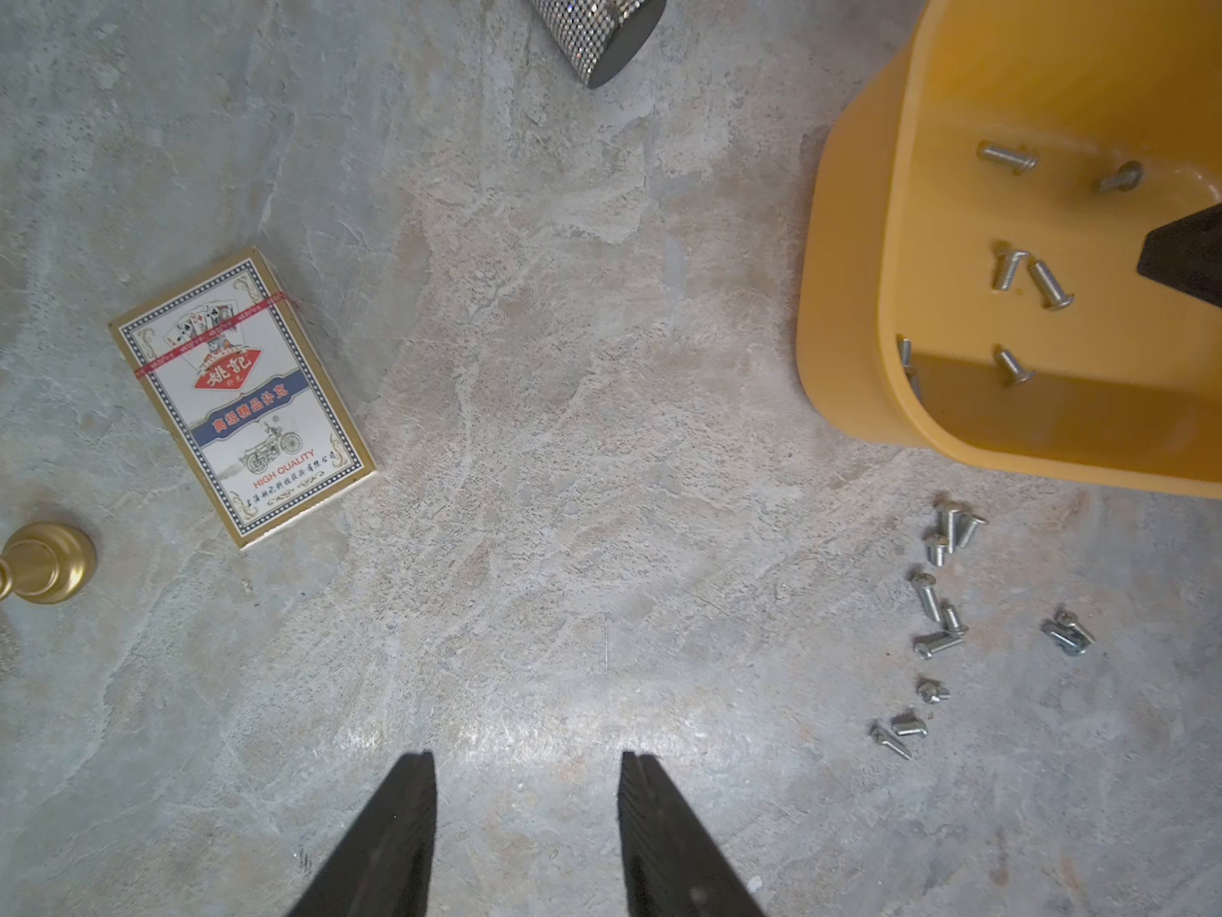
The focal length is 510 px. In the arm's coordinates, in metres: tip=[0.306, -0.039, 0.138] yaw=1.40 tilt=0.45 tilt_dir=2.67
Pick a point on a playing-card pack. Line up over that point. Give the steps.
Playing-card pack: pixel (244, 398)
Where the gripper would land: (494, 589)
Gap right in the picture ≈ -0.090 m
Gap up in the picture ≈ 0.074 m
Picture right, in the arm's axes = (cos(yaw), sin(yaw)) = (cos(1.40), sin(1.40)) = (0.170, 0.985)
Picture up, in the arm's axes = (-sin(yaw), cos(yaw)) = (-0.985, 0.170)
Move = gap right × picture right + gap up × picture up = -0.090 × (0.170, 0.985) + 0.074 × (-0.985, 0.170) = (-0.088, -0.076) m
Goal = tip + move = (0.306, -0.039) + (-0.088, -0.076) = (0.218, -0.115) m
Length of the move = √((-0.088)² + (-0.076)²) = 0.116 m
Already lined up (within 0.02 m)? 0.116 ≥ 0.02, so no
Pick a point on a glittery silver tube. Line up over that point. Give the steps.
Glittery silver tube: pixel (599, 33)
Where the gripper would land: (494, 589)
Gap right in the picture ≈ 0.037 m
Gap up in the picture ≈ 0.193 m
Picture right, in the arm's axes = (cos(yaw), sin(yaw)) = (cos(1.40), sin(1.40)) = (0.170, 0.985)
Picture up, in the arm's axes = (-sin(yaw), cos(yaw)) = (-0.985, 0.170)
Move = gap right × picture right + gap up × picture up = 0.037 × (0.170, 0.985) + 0.193 × (-0.985, 0.170) = (-0.184, 0.069) m
Goal = tip + move = (0.306, -0.039) + (-0.184, 0.069) = (0.122, 0.030) m
Length of the move = √((-0.184)² + 0.069²) = 0.197 m
Already lined up (within 0.02 m)? 0.197 ≥ 0.02, so no
